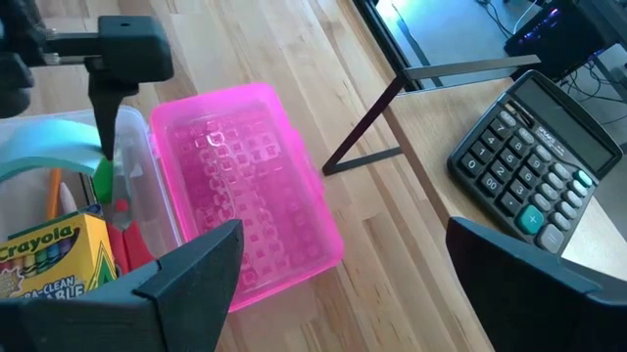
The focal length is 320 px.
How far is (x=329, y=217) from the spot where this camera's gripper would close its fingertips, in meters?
0.263

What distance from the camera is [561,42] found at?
79.99 inches

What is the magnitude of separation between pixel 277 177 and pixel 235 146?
0.060 metres

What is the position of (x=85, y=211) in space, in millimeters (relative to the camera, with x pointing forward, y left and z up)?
(248, 183, -27)

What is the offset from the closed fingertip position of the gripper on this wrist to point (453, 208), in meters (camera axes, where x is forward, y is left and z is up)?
(0.139, -0.095, -0.006)

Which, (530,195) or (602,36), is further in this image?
(602,36)

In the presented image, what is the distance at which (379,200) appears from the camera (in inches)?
16.14

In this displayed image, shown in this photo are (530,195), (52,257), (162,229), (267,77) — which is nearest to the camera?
(52,257)

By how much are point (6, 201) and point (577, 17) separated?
268.1 centimetres

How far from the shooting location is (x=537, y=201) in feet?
0.841

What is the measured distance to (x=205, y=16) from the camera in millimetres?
431

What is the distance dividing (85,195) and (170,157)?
0.082 metres

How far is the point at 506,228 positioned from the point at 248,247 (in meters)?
0.233

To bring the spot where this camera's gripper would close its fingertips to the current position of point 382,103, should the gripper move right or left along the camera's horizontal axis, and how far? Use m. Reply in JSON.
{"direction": "right", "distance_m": 0.045}

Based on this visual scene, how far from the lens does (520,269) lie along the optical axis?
7.3cm

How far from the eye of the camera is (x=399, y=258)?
15.17 inches

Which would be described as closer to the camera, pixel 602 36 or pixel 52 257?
pixel 52 257

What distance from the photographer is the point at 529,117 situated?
289 mm

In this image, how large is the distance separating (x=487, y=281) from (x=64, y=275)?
10.34 inches

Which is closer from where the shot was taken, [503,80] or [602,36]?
[503,80]

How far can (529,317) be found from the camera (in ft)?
0.232

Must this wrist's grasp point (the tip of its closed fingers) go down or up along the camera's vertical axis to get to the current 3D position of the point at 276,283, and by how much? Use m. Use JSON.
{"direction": "down", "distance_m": 0.088}

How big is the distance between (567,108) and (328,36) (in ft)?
1.125

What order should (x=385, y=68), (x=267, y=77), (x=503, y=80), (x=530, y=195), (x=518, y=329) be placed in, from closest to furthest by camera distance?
1. (x=518, y=329)
2. (x=530, y=195)
3. (x=503, y=80)
4. (x=267, y=77)
5. (x=385, y=68)

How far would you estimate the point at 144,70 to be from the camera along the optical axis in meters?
0.211

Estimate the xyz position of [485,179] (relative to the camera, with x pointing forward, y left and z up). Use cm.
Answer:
(25.1, -13.3, -0.2)

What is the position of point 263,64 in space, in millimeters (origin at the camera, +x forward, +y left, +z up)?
(434, 76, 155)
